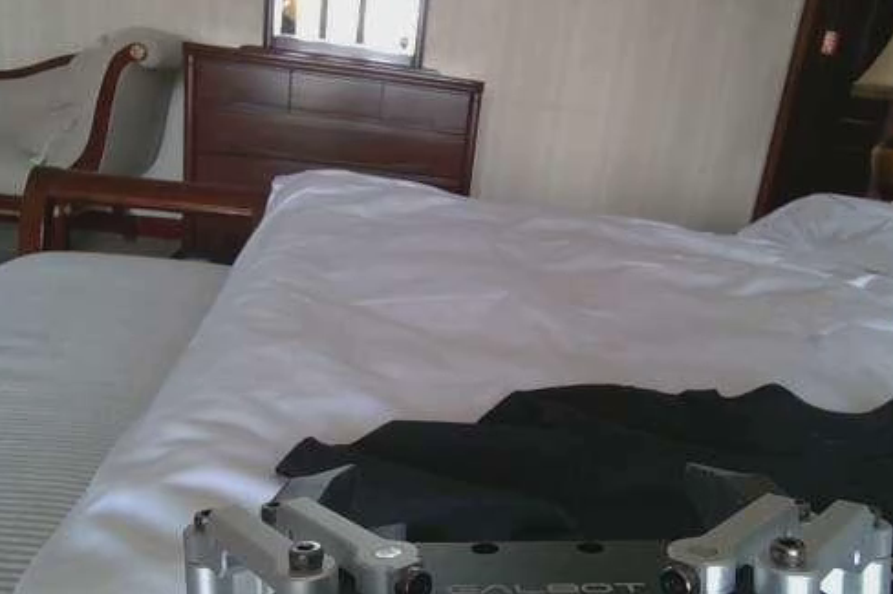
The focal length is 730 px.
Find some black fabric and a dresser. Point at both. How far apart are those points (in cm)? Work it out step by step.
Black fabric: at (564, 461), depth ≈ 43.7 cm
Dresser: at (268, 114), depth ≈ 283.2 cm
Gap in the image plane ≈ 126.1 cm
Depth gap = 283.2 - 43.7 = 239.5 cm
Straight-line distance = √(gap in the image plane² + depth gap²) = √(126.1² + 239.5²) = 270.7 cm
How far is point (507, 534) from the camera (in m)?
0.363
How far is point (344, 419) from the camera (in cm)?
48.5
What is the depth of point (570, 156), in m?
3.537
